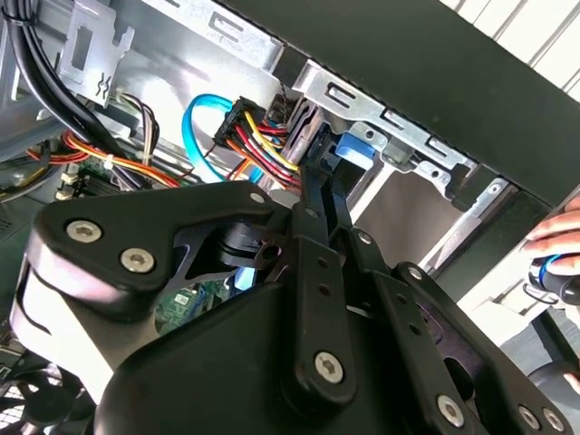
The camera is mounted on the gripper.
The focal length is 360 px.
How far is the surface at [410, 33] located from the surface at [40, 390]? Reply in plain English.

The distance is about 413 mm.

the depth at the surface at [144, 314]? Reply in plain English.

The camera is 72 mm from the surface at [144, 314].

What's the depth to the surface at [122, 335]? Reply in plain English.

Somewhere near 68 mm.

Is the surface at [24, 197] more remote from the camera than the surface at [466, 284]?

yes

